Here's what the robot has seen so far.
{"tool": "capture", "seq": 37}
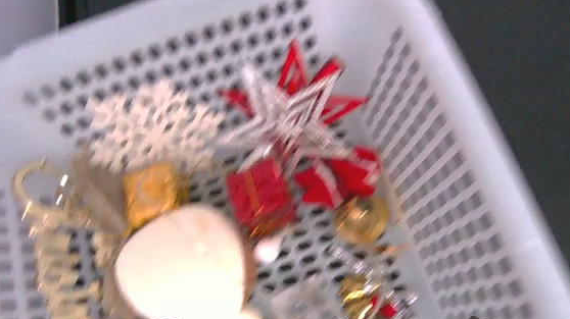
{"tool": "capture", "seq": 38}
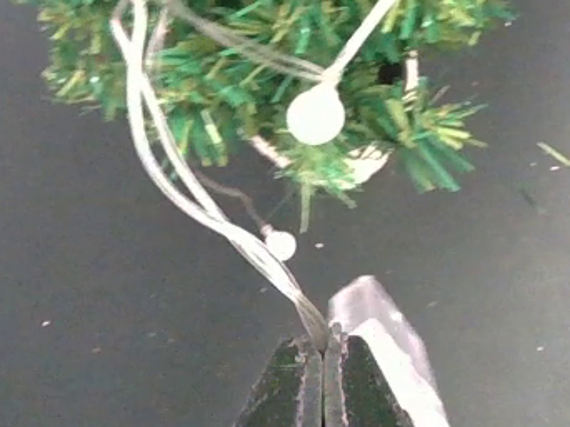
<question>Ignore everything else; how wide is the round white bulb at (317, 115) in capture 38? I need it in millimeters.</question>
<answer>About 18mm</answer>
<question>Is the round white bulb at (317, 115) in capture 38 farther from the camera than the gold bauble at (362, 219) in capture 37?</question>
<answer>Nope</answer>
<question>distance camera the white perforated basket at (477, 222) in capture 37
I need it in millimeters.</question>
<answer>About 185mm</answer>
